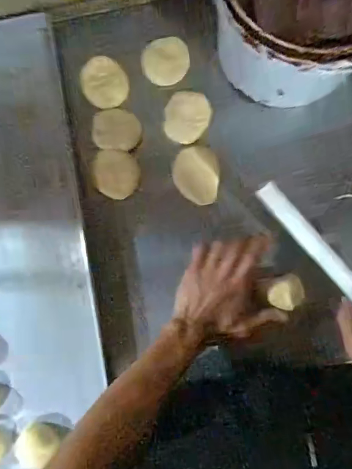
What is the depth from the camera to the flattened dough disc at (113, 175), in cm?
57.7
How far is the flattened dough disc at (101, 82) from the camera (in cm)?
59.2
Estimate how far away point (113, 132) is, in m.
0.577
